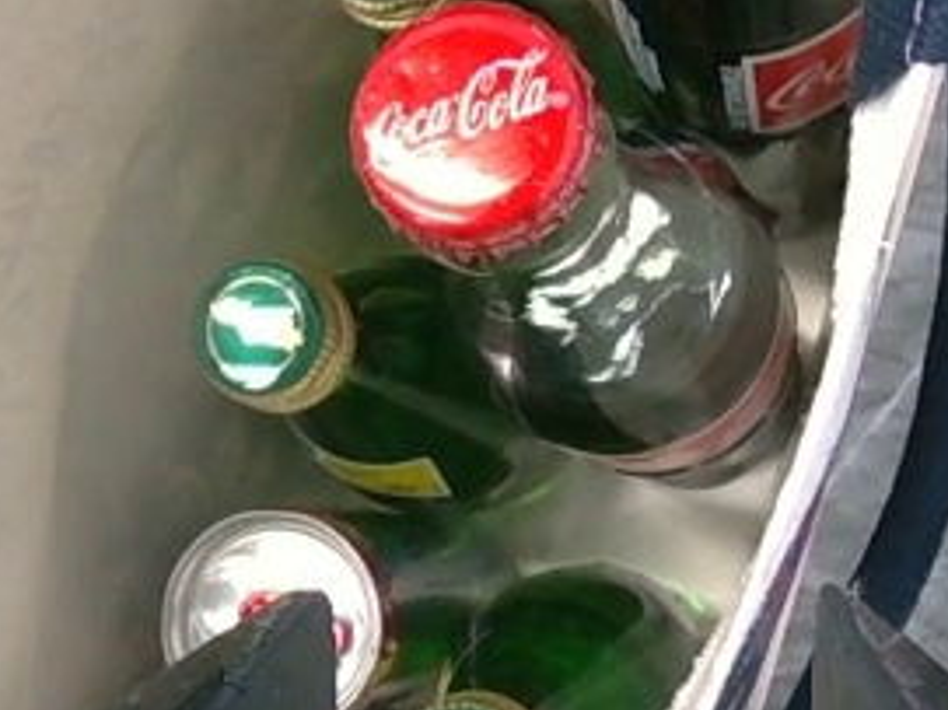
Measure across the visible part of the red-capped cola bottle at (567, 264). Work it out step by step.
Real span ≈ 4.2 cm
Edges: (479, 353), (657, 175)
Span in pixels = √((657 - 479)² + (353 - 175)²) = 252 px
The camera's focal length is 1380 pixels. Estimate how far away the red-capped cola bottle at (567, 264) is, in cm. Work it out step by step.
Distance = focal length × real span / span in pixels = 1380 × 4.2 / 252 = 23.0 cm
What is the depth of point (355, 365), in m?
0.29
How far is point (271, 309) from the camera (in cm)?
25.1
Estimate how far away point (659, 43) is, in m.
0.27
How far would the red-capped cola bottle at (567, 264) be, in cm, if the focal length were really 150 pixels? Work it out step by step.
Distance = focal length × real span / span in pixels = 150 × 4.2 / 252 = 2.5 cm
